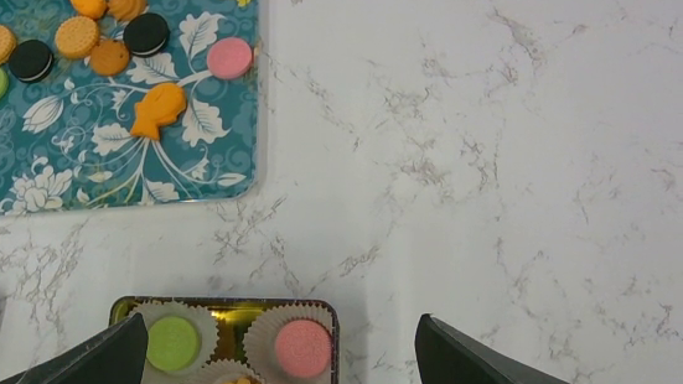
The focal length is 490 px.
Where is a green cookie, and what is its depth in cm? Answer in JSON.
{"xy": [175, 341], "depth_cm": 39.1}
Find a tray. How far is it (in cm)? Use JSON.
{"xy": [51, 149], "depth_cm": 47.3}
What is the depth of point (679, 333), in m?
0.347
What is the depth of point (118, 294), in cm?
42.6
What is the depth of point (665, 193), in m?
0.374
